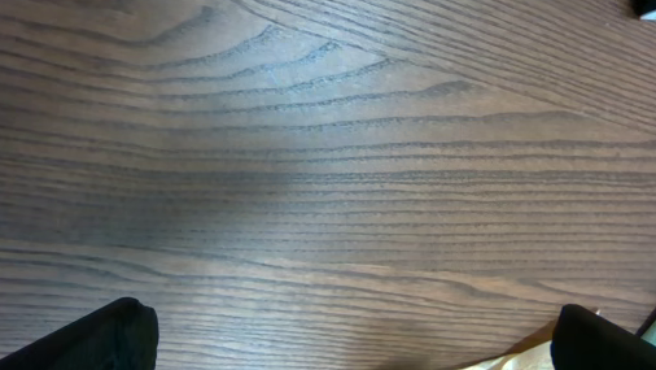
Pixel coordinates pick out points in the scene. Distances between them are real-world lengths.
The distance of point <629, 355> from point <99, 1> is about 0.217 metres.
In this image, the depth of point <629, 355> is roughly 0.069 metres.
In camera coordinates, point <354, 279> has a depth of 0.256 metres.
A straight line from point <323, 152> to point <533, 69> would be 0.142 metres long.
The distance between the camera and point <333, 195> comes out to 0.237 metres.
From the camera's viewpoint, the closer of point <176, 156> and point <533, 69> is point <176, 156>.
The real-world distance between point <354, 279> and point <333, 195> is approximately 0.056 metres.
